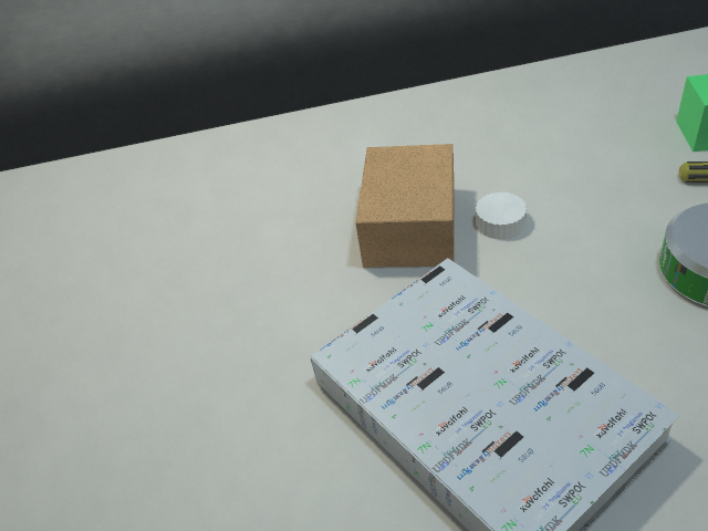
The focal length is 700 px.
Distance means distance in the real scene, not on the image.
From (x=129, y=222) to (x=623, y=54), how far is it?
0.54 metres

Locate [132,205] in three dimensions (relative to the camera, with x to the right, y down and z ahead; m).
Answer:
(-0.212, -0.058, 0.674)

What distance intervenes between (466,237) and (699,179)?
0.20 meters

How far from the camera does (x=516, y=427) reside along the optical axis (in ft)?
1.39

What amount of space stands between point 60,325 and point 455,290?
319 millimetres

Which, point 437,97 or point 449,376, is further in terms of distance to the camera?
point 437,97

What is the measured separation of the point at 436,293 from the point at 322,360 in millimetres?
96

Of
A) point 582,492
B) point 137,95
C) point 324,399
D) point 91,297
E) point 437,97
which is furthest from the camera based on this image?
point 137,95

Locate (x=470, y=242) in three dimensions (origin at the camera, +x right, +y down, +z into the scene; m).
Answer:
(0.096, -0.019, 0.581)

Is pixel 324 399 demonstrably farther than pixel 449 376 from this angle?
Yes

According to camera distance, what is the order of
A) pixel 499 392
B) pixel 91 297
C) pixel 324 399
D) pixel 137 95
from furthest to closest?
pixel 137 95 → pixel 91 297 → pixel 324 399 → pixel 499 392

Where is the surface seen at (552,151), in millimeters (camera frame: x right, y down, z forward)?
(184, -106, 654)

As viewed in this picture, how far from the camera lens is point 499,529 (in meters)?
0.38

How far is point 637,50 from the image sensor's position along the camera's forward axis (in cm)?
75.9

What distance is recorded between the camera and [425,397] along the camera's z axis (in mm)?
446

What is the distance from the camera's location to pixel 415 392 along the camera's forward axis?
449 mm

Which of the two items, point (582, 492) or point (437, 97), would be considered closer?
point (582, 492)

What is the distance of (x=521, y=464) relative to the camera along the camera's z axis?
40.6 cm

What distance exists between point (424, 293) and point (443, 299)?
15mm

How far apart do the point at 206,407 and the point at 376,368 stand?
4.99 inches

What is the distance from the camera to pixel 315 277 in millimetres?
575

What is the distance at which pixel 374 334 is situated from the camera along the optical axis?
48.7 cm

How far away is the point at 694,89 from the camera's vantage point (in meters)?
0.61
